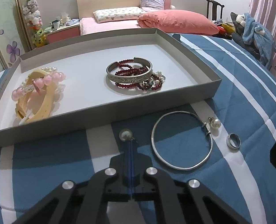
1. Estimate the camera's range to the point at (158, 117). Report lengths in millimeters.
153 mm.
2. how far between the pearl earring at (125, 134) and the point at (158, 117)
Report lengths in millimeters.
44 mm.
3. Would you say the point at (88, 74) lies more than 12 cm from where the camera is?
Yes.
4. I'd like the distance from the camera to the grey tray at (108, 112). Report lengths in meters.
0.126 m.
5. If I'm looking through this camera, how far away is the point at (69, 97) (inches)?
6.5 in.
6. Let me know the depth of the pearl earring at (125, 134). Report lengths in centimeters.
13.0 cm.
